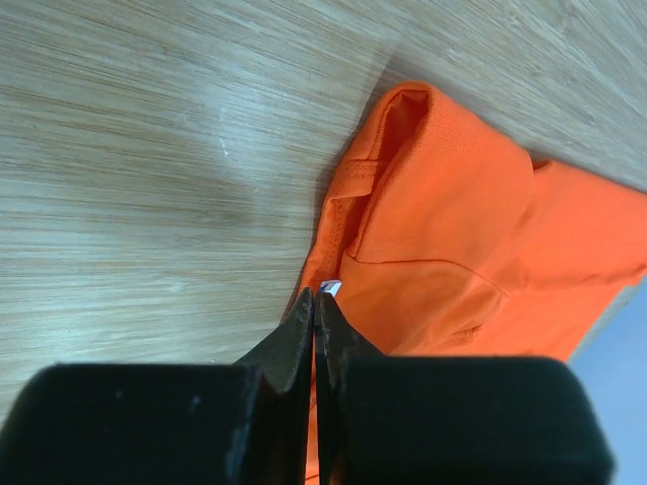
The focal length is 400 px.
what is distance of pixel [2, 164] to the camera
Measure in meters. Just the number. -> 0.108
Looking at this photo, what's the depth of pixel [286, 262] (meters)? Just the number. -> 0.186
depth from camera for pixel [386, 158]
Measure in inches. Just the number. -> 6.5
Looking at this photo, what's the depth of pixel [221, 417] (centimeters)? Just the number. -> 3.1
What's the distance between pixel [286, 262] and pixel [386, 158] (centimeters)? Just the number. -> 6.5
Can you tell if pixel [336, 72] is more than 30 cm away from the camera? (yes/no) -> no
